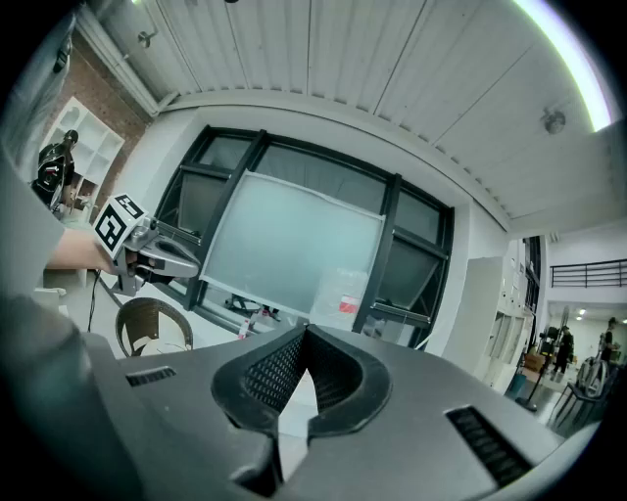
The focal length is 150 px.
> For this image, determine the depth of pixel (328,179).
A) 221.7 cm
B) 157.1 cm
B
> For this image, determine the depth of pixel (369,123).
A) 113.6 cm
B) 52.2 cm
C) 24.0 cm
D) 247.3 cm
A
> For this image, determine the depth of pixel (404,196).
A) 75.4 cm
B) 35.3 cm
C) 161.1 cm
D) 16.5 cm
C
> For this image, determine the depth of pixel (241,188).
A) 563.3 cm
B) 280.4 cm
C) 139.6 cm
C
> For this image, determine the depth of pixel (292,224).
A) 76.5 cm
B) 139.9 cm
B
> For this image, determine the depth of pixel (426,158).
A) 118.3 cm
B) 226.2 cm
A
